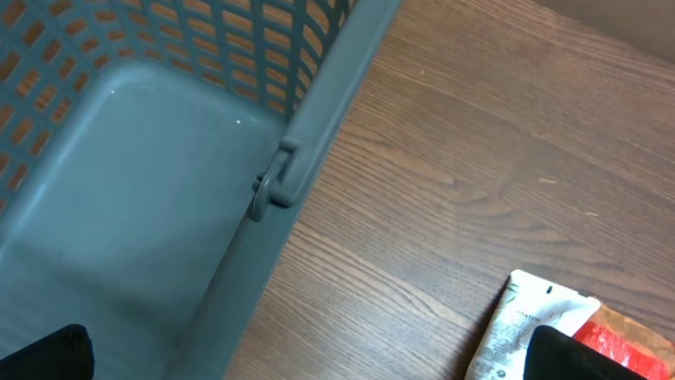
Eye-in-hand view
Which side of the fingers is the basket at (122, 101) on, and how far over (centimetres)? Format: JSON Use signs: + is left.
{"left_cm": 18.8}

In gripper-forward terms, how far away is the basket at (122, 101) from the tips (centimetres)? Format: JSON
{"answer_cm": 35.5}

